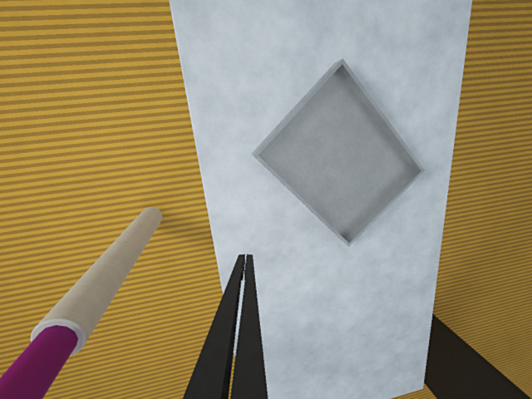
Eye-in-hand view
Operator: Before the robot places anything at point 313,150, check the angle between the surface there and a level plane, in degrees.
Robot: 0°
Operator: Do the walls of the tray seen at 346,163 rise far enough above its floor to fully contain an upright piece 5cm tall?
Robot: No
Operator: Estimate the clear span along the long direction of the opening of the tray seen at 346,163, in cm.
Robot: 27cm
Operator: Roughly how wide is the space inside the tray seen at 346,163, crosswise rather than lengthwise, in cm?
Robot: 21cm
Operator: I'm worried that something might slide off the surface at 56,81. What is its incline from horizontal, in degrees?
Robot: 0°
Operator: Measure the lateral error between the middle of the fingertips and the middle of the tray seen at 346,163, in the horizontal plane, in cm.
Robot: 22cm
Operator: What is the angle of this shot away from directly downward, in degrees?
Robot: 19°
